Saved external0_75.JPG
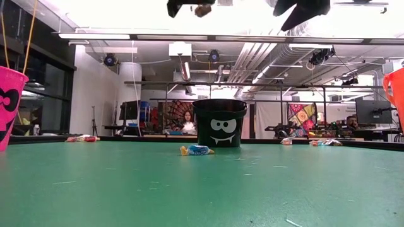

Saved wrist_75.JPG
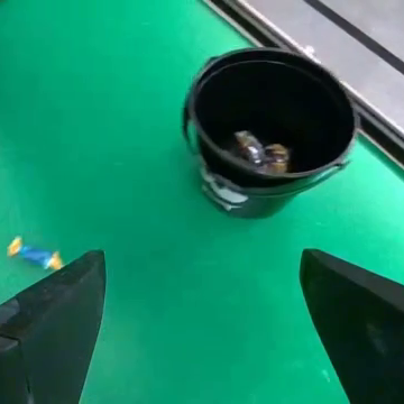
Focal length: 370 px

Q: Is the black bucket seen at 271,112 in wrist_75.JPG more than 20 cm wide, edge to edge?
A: no
